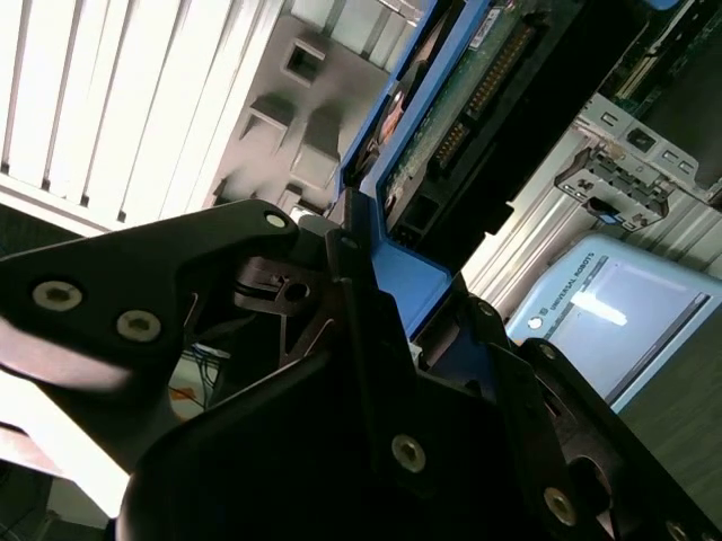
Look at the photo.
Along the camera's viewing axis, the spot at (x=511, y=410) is 9 cm out.
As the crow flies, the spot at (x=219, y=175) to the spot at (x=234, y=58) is 11 cm.
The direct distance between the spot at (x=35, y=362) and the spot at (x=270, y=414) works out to 3 cm.
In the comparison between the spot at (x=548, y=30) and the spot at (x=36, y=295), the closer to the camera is the spot at (x=36, y=295).
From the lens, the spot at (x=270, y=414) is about 7 cm away.
